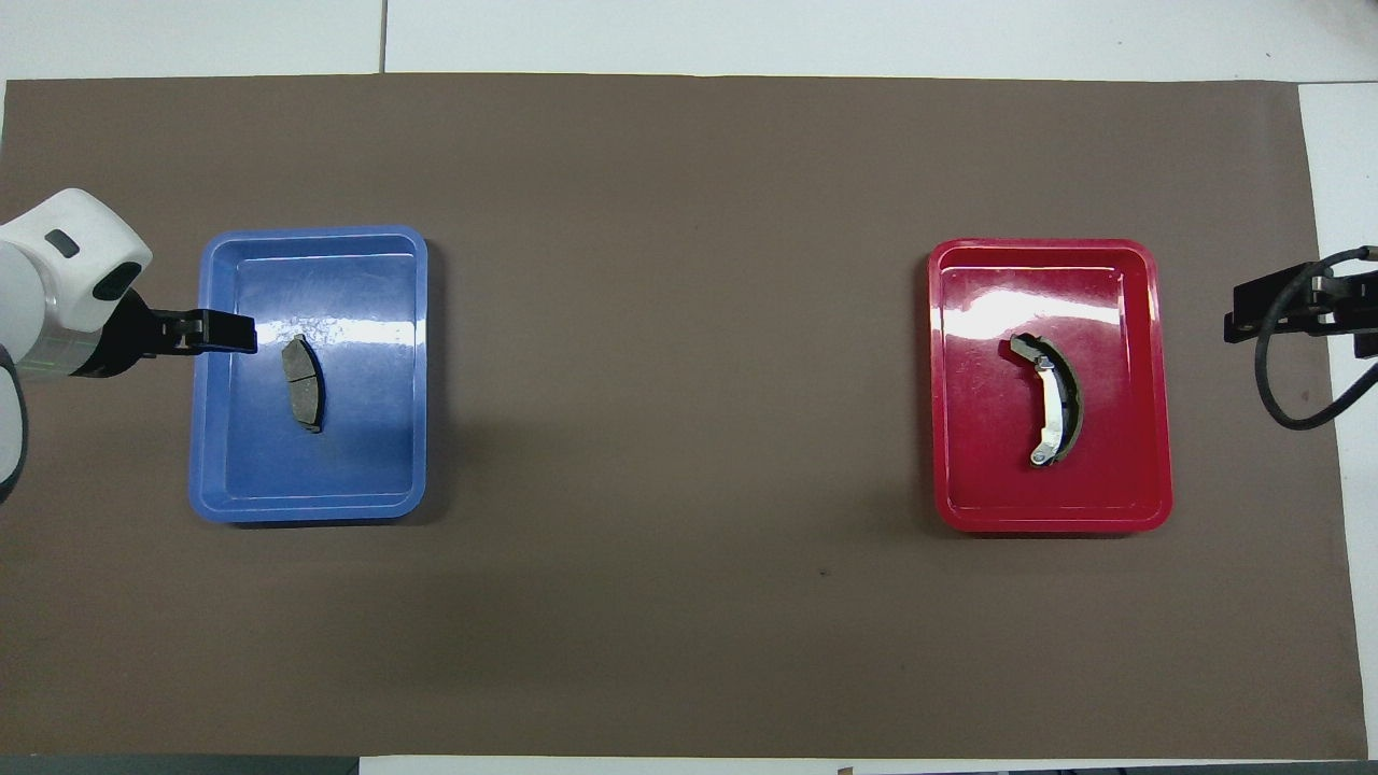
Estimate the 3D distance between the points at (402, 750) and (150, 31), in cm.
92.4
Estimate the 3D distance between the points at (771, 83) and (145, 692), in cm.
99.9
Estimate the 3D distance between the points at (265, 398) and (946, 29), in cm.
92.9
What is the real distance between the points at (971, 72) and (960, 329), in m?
0.323
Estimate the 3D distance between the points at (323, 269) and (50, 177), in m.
0.355
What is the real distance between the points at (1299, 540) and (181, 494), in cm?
127.4
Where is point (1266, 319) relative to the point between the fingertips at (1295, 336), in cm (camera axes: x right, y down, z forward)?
-7.0, -0.6, -6.3
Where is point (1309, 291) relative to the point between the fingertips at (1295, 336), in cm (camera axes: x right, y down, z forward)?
-6.9, -2.0, -9.4
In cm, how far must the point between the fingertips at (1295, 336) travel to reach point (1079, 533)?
35.0
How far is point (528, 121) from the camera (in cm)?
89.4
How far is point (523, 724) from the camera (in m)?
0.815
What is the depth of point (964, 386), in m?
0.852
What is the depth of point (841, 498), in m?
0.845
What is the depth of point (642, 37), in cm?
91.3
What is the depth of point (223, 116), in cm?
90.7
